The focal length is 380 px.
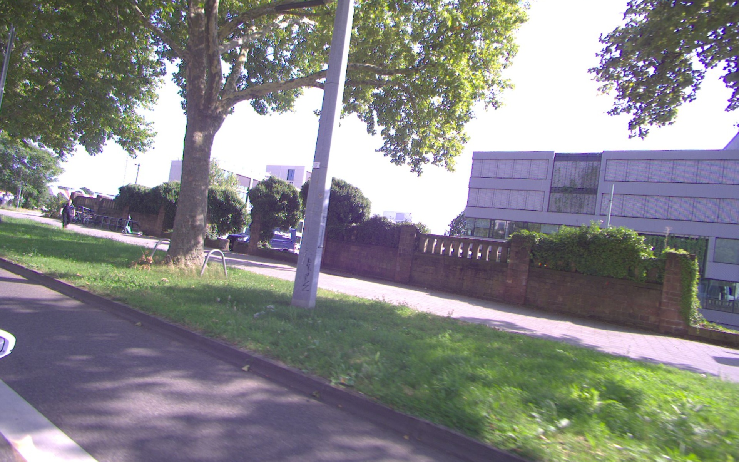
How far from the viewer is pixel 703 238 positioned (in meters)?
38.0

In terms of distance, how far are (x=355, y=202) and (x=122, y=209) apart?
2115 centimetres

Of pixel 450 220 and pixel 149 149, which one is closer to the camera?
pixel 149 149

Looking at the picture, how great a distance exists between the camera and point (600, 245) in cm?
1292

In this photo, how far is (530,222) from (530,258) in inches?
1388

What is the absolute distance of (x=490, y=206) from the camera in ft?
161

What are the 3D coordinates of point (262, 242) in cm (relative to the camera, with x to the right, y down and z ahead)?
(-610, 7, 2135)

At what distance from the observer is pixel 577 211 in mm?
44318

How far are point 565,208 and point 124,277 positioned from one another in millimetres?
46841

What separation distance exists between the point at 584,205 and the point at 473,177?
1346 centimetres

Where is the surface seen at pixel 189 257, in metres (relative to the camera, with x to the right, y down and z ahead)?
(-4.69, 0.39, 9.82)

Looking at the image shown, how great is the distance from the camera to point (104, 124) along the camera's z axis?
65.5 ft

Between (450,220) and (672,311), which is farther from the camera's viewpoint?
(450,220)

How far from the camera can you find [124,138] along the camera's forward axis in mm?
21778

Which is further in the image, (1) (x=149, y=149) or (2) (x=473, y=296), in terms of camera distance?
(1) (x=149, y=149)

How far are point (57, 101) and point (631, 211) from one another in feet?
160

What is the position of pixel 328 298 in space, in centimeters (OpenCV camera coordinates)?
(-105, 134, 931)

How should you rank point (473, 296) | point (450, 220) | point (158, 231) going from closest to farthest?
1. point (473, 296)
2. point (158, 231)
3. point (450, 220)

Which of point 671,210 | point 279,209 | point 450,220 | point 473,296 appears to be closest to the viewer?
point 473,296

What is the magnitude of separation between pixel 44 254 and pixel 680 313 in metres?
17.8

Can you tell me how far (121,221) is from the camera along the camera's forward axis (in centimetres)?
2914

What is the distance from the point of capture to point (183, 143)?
10.1 m

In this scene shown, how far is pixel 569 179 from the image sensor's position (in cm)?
4514
